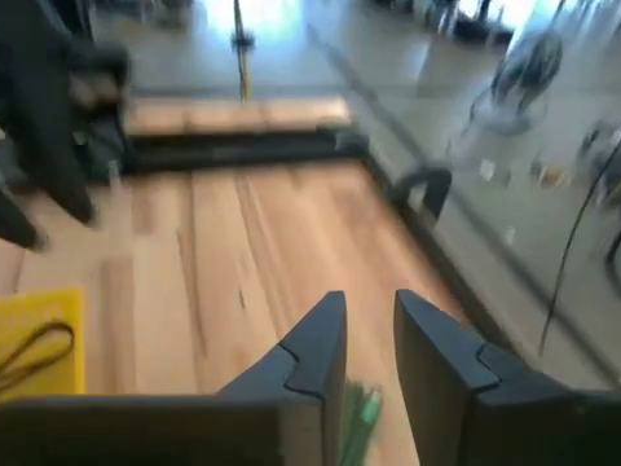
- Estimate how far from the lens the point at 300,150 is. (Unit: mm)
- 564mm
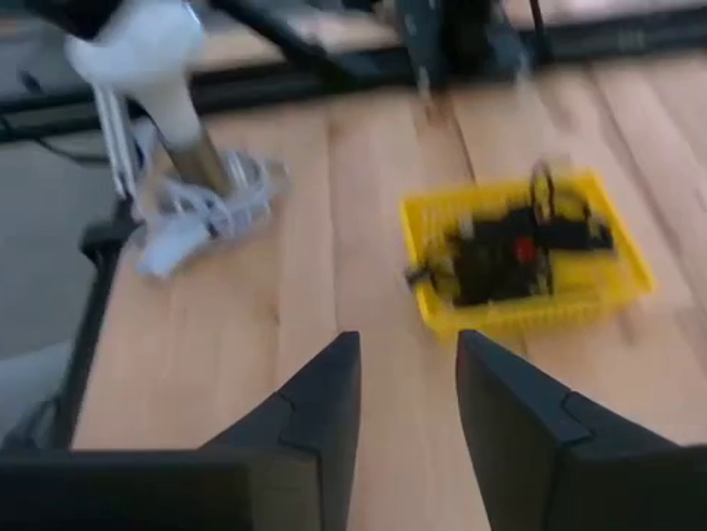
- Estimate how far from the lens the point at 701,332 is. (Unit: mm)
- 336mm
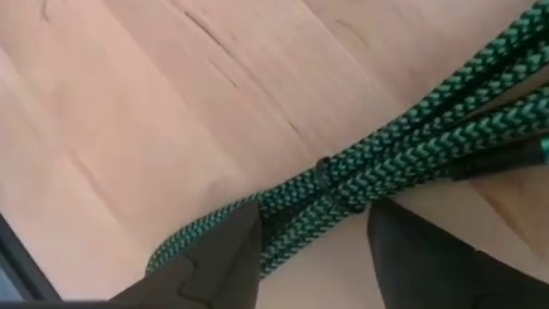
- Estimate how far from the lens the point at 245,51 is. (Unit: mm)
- 91mm
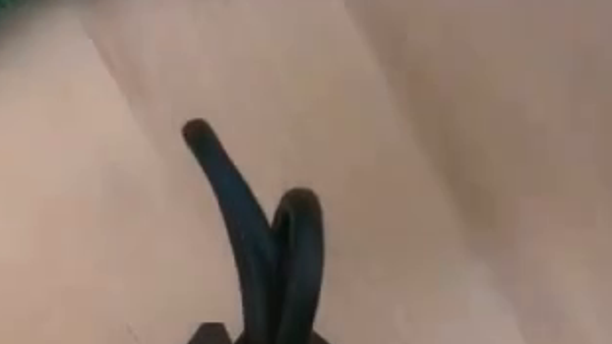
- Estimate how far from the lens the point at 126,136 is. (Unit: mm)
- 134mm
